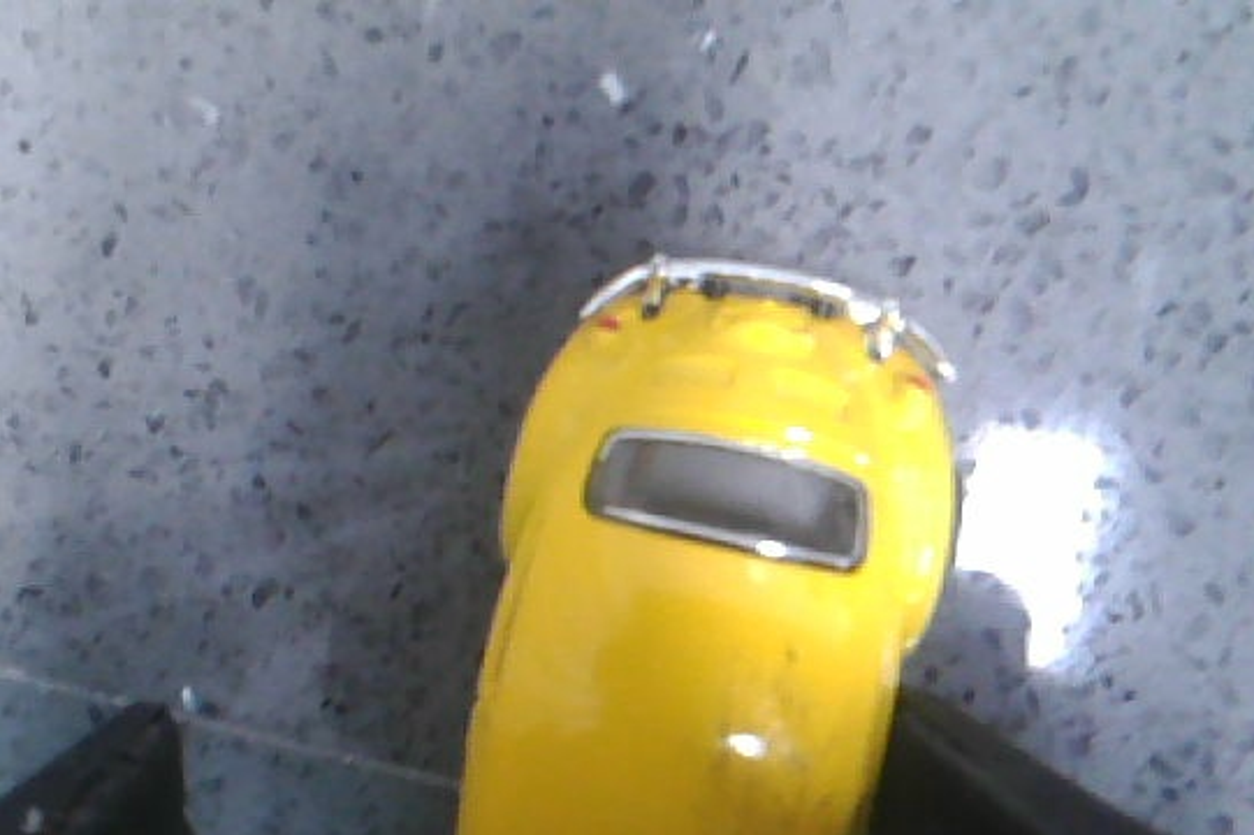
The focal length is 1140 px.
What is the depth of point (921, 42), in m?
0.123
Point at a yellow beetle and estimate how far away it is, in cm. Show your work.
Location: (731, 504)
Edge pixels: (482, 668), (878, 754)
Span in pixels = √((878 - 482)² + (754 - 668)²) = 405 px
True span ≈ 3.3 cm
Depth = focal length · true span / span in pixels = 1140 · 3.3 / 405 = 9.3 cm
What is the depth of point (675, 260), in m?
0.125
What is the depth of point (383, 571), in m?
0.139
